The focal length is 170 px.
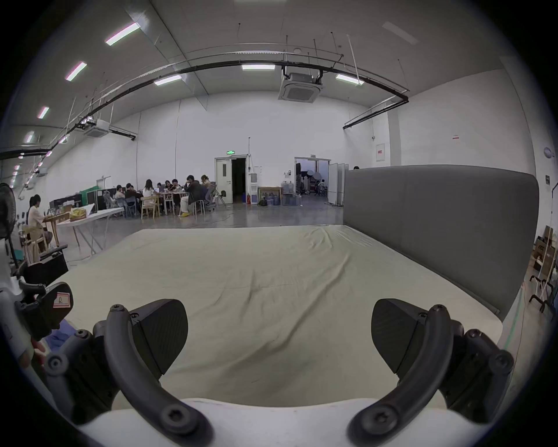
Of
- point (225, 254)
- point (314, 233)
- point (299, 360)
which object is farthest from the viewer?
point (314, 233)

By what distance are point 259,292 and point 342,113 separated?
9.011 metres

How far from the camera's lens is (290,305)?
473 millimetres

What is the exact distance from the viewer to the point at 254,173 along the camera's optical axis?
6942 mm

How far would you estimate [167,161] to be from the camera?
626.1 cm

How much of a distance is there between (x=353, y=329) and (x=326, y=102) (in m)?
8.966

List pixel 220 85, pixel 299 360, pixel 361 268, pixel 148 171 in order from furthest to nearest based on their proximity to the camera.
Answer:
pixel 148 171 → pixel 220 85 → pixel 361 268 → pixel 299 360

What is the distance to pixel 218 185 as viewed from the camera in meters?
6.949

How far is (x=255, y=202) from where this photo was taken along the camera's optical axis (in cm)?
706.3

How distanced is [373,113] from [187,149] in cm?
788.9

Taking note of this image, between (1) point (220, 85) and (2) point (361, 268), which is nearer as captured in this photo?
(2) point (361, 268)

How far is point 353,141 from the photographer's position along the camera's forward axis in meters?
7.083

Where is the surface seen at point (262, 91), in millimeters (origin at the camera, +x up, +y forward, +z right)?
(6119, 6054, -738)

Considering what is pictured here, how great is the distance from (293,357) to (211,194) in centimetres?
570.6

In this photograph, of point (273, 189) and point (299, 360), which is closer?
point (299, 360)

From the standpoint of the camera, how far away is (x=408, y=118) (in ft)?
16.334

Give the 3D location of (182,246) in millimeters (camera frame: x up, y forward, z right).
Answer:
(-140, 929, -613)

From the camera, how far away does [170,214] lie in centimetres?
498.8

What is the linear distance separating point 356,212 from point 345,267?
0.721 m

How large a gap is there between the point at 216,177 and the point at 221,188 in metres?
0.517

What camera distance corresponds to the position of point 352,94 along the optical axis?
5.694 m

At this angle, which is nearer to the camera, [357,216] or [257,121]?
[357,216]

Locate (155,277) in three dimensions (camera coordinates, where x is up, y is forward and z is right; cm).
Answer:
(-23.0, 56.4, -53.3)
